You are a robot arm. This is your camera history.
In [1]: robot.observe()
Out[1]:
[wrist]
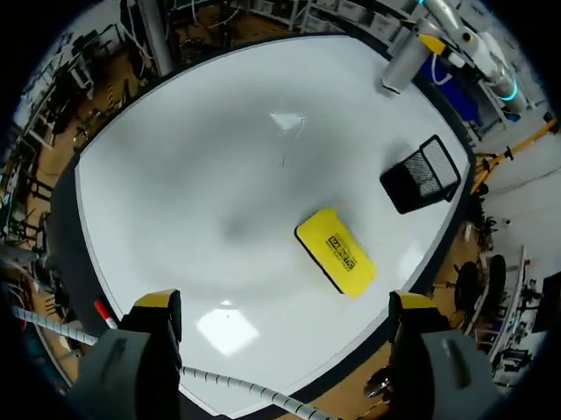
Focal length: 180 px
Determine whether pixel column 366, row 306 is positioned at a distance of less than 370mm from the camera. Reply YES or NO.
YES
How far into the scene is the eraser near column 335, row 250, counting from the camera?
About 198mm
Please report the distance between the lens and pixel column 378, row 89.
About 314mm
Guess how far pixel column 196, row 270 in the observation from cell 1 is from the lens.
About 199mm
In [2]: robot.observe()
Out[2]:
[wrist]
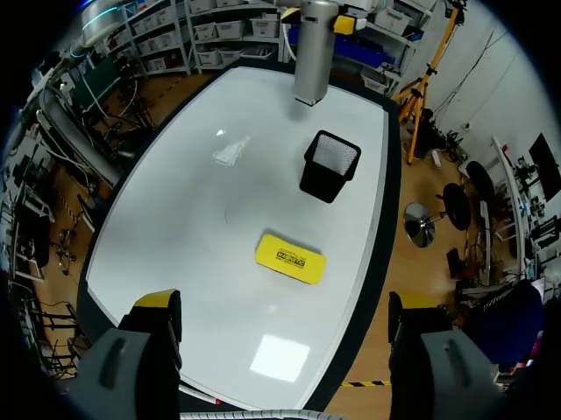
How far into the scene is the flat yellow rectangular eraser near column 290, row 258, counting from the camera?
About 281mm
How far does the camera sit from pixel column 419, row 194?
About 1309mm
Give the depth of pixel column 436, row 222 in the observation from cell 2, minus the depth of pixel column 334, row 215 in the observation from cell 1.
1025mm
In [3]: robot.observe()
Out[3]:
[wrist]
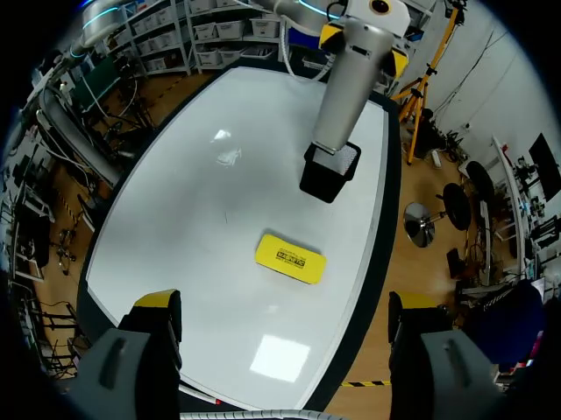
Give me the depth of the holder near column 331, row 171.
About 258mm
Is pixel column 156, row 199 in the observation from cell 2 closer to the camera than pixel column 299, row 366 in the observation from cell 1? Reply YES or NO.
NO
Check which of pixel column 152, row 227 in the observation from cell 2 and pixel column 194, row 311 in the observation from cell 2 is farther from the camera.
Pixel column 152, row 227 in the observation from cell 2
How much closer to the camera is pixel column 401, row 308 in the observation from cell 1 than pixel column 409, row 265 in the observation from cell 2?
1035mm
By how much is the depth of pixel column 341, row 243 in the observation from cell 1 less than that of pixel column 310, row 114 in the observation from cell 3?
232mm
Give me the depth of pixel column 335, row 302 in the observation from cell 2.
About 284mm
